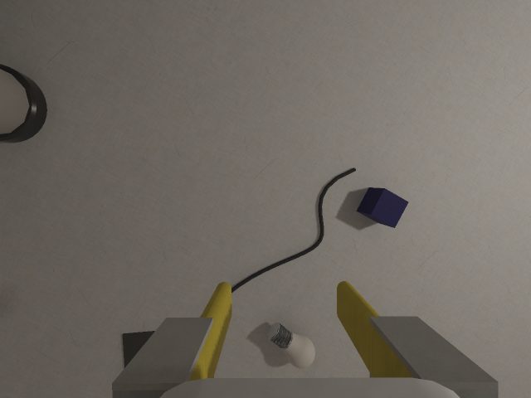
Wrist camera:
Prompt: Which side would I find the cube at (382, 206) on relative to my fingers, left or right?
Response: Right!

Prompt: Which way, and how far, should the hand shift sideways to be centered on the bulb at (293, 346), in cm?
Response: Best guess: 2.6 centimeters right.

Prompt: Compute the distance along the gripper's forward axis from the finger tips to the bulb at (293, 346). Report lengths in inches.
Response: That'd be 7.9 inches.

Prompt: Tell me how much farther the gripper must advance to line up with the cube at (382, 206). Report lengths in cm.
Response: The cube at (382, 206): 19.9 centimeters.

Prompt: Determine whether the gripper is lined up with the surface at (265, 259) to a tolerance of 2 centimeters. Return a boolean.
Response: false

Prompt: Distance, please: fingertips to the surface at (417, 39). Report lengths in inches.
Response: Looks like 16.8 inches.

